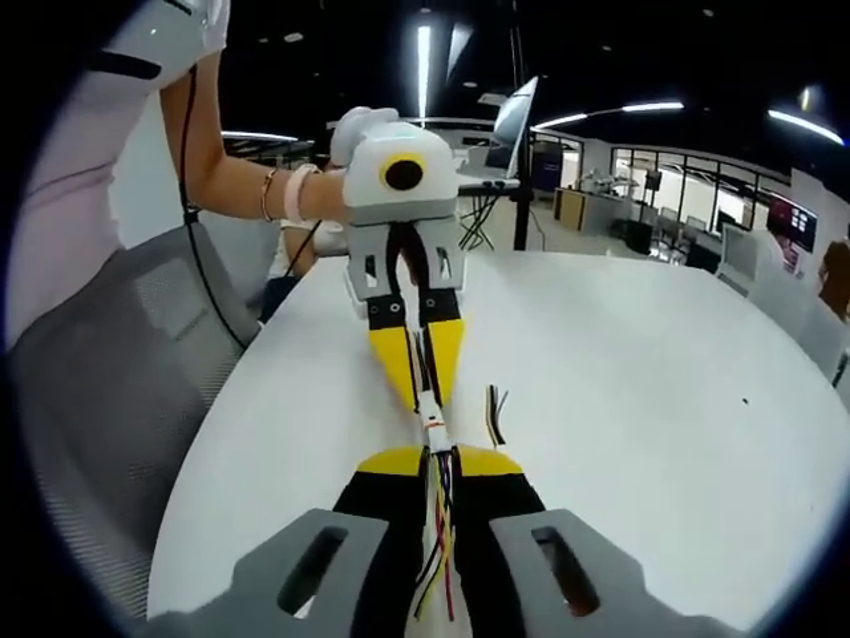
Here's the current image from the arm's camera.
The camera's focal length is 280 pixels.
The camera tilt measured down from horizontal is 31°.
